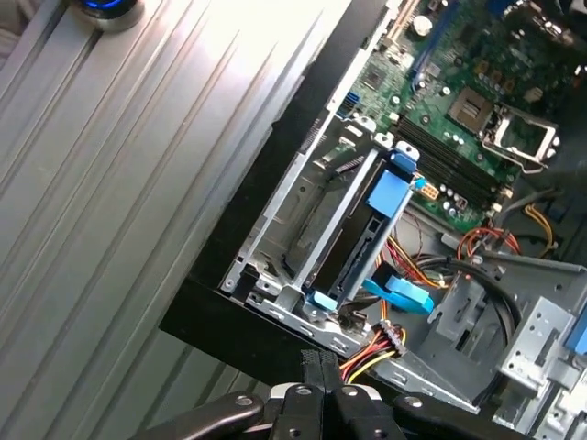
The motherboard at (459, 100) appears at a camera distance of 15 inches.
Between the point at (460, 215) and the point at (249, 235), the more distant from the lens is the point at (460, 215).
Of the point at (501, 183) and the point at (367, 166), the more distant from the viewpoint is the point at (501, 183).
